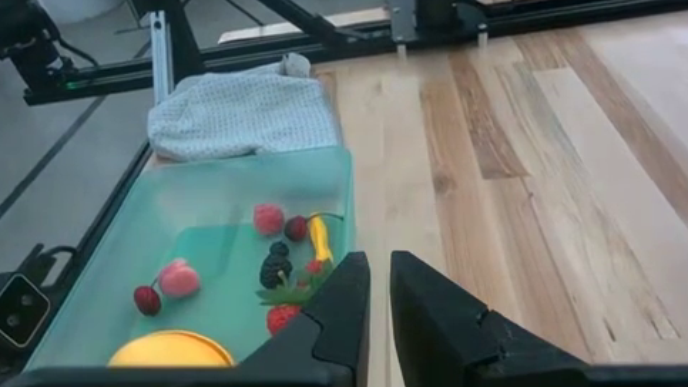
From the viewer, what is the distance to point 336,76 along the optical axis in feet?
2.041

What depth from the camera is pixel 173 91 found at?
613mm

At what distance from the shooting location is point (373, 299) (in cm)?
34.2

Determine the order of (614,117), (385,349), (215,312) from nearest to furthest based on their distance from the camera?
(385,349) < (215,312) < (614,117)

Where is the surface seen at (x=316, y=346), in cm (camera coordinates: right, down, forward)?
(-0.4, 2.0, 6.2)

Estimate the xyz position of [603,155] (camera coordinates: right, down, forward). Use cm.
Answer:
(23.2, -3.4, 41.6)

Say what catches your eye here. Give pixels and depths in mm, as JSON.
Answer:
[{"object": "tupperware", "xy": [198, 201], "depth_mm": 421}]

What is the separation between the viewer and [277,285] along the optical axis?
35.9cm

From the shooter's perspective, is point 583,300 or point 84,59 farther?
point 84,59

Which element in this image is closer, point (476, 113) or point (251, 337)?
point (251, 337)

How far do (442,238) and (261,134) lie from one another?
23.4 centimetres

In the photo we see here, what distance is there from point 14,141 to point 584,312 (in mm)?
2912

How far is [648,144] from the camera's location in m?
0.418

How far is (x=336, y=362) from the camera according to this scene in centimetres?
5.8

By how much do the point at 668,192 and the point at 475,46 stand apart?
32.7cm

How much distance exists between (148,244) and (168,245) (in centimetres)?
2.4

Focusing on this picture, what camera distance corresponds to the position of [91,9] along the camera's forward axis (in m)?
3.609

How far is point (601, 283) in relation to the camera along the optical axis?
32.0 centimetres
